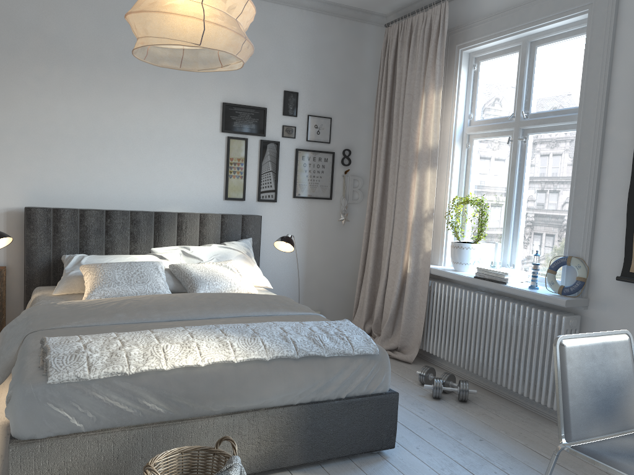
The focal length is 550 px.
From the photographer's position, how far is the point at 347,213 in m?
4.85

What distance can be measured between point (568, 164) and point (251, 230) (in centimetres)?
232

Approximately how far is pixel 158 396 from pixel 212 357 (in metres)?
0.25

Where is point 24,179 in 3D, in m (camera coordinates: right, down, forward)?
(-2.01, -0.47, 3.78)

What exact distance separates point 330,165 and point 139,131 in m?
1.60

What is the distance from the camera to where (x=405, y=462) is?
8.57ft

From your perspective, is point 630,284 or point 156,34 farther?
point 630,284

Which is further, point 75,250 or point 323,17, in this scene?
point 323,17

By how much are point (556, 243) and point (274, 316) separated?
181cm

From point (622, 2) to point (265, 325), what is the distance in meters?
2.52

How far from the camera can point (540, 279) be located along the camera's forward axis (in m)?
3.49

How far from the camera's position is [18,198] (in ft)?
12.4

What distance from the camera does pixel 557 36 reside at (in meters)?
3.39

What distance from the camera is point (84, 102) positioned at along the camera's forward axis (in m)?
3.88

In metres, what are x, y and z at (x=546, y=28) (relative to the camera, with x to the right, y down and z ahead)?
(1.42, -1.36, 3.40)

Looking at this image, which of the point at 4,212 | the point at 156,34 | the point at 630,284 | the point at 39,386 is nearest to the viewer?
the point at 156,34

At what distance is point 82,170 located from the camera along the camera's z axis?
393 cm

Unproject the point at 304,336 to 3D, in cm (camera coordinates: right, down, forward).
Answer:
(-6, 41, 253)

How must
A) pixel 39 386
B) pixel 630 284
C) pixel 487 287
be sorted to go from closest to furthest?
pixel 39 386, pixel 630 284, pixel 487 287

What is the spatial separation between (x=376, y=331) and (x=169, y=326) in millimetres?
2203

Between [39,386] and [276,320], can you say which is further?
[276,320]

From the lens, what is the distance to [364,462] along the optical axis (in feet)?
8.47

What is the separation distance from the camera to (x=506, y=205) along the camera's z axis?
12.3 ft
